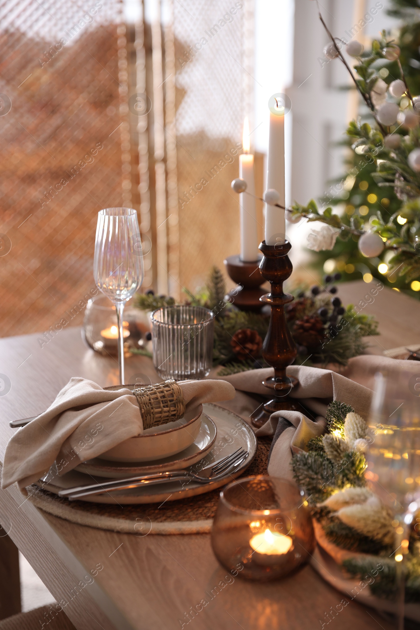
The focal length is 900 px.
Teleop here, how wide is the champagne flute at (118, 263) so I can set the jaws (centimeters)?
7.1 cm
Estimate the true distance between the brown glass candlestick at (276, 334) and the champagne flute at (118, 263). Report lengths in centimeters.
25.5 cm
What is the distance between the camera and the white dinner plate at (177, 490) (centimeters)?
107.4 cm
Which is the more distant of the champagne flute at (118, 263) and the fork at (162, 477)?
the champagne flute
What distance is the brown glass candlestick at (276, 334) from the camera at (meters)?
1.233 m
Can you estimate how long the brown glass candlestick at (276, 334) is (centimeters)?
22.7 cm
